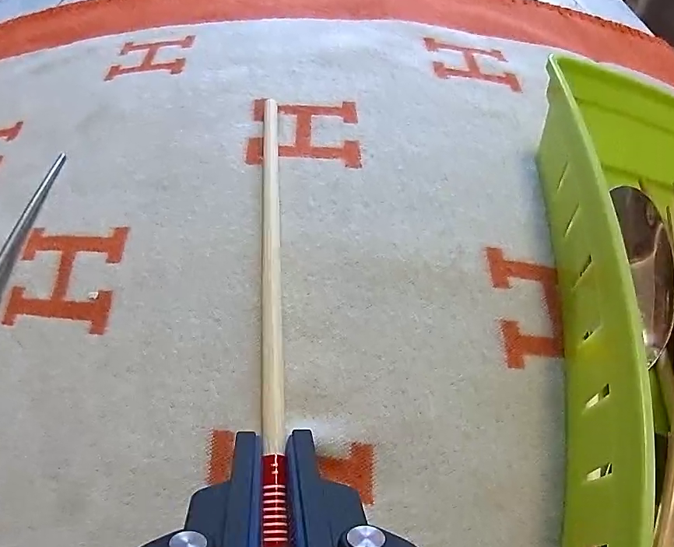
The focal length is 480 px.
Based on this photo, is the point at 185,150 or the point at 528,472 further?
the point at 185,150

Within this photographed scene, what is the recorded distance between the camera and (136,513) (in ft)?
0.37

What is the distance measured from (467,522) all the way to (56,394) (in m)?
0.13

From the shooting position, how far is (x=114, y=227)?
0.17m

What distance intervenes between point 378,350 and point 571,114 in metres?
0.10

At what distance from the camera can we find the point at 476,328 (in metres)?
0.15

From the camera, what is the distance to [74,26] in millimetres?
276

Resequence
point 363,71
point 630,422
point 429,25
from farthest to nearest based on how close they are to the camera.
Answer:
point 429,25 > point 363,71 > point 630,422

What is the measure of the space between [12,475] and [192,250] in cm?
9.9

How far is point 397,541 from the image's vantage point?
0.08 meters

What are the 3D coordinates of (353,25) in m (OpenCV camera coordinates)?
(0.014, -0.145, 0.253)

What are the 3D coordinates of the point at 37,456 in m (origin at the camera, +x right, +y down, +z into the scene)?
(-0.092, 0.055, 0.118)

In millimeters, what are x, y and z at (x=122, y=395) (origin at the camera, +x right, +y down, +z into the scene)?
(-65, 37, 131)

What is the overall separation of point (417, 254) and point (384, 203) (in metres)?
0.03

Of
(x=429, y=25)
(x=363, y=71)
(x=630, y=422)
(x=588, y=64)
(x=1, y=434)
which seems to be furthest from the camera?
(x=429, y=25)

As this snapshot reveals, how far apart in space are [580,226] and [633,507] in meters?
0.09

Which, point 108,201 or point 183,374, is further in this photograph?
point 108,201

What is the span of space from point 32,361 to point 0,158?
129mm

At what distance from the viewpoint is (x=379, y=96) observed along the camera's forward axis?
21.2 centimetres

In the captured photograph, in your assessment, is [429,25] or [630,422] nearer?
[630,422]

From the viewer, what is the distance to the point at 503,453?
126 millimetres

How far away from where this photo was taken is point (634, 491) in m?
0.08

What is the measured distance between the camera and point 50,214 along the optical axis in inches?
6.78
